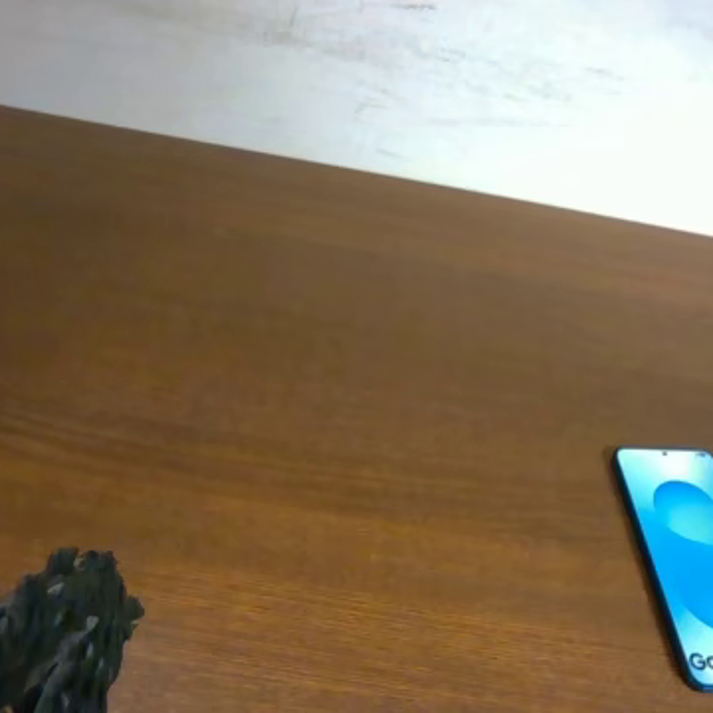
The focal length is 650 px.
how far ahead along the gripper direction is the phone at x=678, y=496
About 26.5 cm

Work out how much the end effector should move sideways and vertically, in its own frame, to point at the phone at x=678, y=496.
Right by 15.9 cm, down by 19.3 cm

